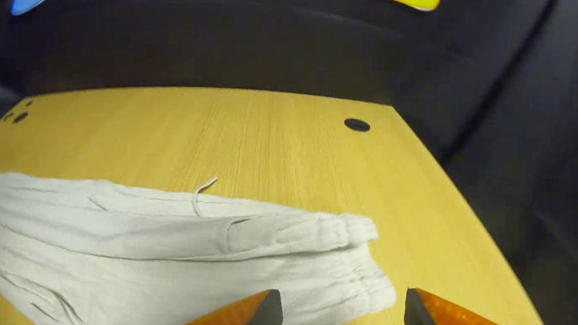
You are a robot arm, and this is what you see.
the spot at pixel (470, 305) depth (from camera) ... 219 mm
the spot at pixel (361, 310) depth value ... 221 mm
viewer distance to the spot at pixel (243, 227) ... 272 mm
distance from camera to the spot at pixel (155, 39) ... 462 mm
